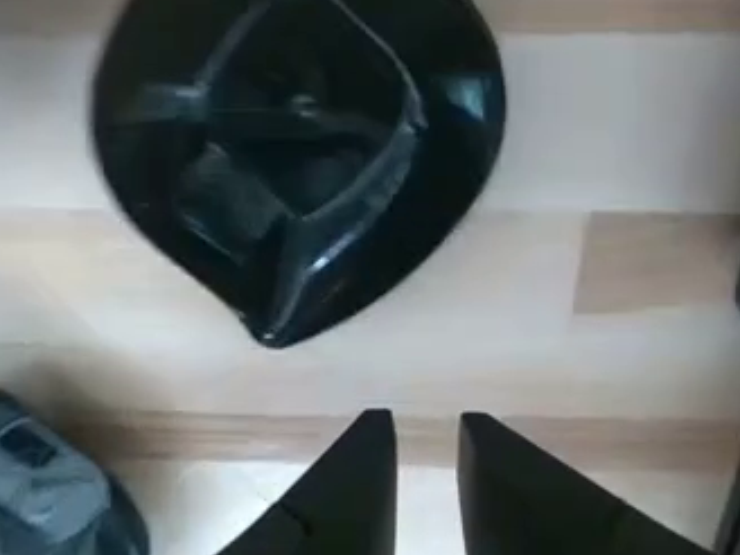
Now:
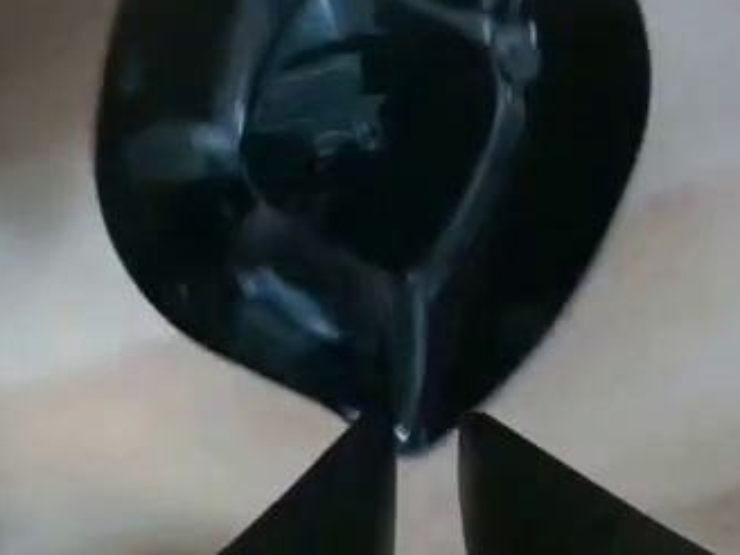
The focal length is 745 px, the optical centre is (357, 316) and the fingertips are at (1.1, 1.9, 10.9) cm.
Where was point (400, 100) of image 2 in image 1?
[334, 103]
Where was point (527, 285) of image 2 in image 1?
[385, 253]
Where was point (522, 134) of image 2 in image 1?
[409, 154]
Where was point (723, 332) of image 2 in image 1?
[507, 314]
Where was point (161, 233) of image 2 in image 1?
[135, 155]
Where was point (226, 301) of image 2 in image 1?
[170, 211]
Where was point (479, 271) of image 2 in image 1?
[355, 238]
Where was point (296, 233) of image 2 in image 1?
[234, 173]
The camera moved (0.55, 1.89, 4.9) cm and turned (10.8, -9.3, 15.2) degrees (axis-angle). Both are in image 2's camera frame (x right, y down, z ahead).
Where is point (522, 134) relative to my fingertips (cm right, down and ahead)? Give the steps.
Match in image 1: (409, 154)
Lens distortion: small
Corrected for the turn = (409, 154) rotated by (-10.8, 9.3, -15.2) degrees = (503, 270)
Parallax in y = 270 - 134 = 136 px
Pixels from centre = 270 - 316 = -46 px
Depth = (focal length · move down - pixels from centre · move ahead) / parallax = (745 · 1.89 - (-46) · 4.9) / 136 = (1408.05 - (-225.4)) / 136 = 1633.45 / 136 = 12.0 cm
Right of the camera = (x - centre x) · depth / focal length = (522 - 357) · 12.0 / 745 = 2.7 cm
Down from the camera = (y - centre y) · depth / focal length = (134 - 316) · 12.0 / 745 = -2.9 cm
Offset = (right, down, depth) - fingertips = (2.7, -2.9, 12.0) - (1.1, 1.9, 10.9) = (1.6, -4.8, 1.1) cm
Between the fingers? no
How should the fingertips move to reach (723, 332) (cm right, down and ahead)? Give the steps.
Match in image 1: (507, 314)
Lens distortion: small
Corrected for the turn = (507, 314) rotated by (-10.8, 9.3, -15.2) degrees = (653, 399)
Parallax in x = 653 - 723 = -70 px
Pixels from centre = 653 - 357 = 296 px
Depth = (focal length · move right - pixels from centre · move ahead) / parallax = (745 · 0.55 - 296 · 4.9) / (-70) = (409.75 - 1450.4) / (-70) = -1040.65 / (-70) = 14.9 cm
Right of the camera = (x - centre x) · depth / focal length = (723 - 357) · 14.9 / 745 = 7.3 cm
Down from the camera = (y - centre y) · depth / focal length = (332 - 316) · 14.9 / 745 = 0.3 cm
Offset = (right, down, depth) - fingertips = (7.3, 0.3, 14.9) - (1.1, 1.9, 10.9) = (6.2, -1.6, 4.0) cm
Between the fingers? no
